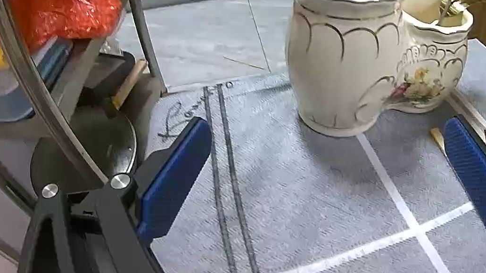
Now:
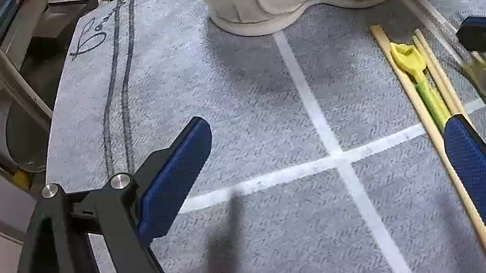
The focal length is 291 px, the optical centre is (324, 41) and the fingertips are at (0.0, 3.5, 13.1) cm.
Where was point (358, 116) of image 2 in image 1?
[427, 199]
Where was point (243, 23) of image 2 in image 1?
[335, 128]
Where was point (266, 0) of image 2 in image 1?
[361, 113]
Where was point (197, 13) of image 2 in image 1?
[287, 112]
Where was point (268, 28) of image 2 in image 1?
[353, 131]
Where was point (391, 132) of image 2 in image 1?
[451, 209]
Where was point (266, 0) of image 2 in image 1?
[361, 114]
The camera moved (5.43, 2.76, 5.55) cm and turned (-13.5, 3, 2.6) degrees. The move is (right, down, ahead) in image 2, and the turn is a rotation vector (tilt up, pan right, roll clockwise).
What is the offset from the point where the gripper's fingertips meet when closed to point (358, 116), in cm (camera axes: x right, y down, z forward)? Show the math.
Same point in image 1: (427, 199)
Lens distortion: too large to triangulate
Depth by eye ≈ 16.2 cm
Right of the camera = (x − centre x) × depth ÷ focal length = (358 − 324) × 16.2 ÷ 291 = 1.9 cm
Down from the camera = (y − centre y) × depth ÷ focal length = (116 − 41) × 16.2 ÷ 291 = 4.2 cm
From the fingertips = (right, down, depth) − fingertips = (1.9, 4.2, 16.2) − (0.0, 3.5, 13.1) = (1.9, 0.7, 3.1) cm
Would closing now pinch that exact spot? no
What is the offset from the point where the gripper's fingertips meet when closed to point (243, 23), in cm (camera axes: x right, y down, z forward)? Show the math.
Same point in image 1: (335, 128)
Lens distortion: small
With the camera's turn undone = (335, 128) rotated by (13.5, -3, -2.6) degrees = (322, 57)
Shift in x = 322 − 243 = 79 px
Pixels from centre = 322 − 324 = -2 px
Depth = (focal length × move right − pixels from centre × move ahead) ÷ shift = (291 × 5.43 − (-2) × 5.55) ÷ 79 = (1580.13 − (-11.1)) ÷ 79 = 1591.23 ÷ 79 = 20.1 cm
Right of the camera ≈ -5.8 cm
Down from the camera ≈ -1.2 cm
From the fingertips = (right, down, depth) − fingertips = (-5.8, -1.2, 20.1) − (0.0, 3.5, 13.1) = (-5.8, -4.7, 7.0) cm
Would closing now pinch that exact spot? no
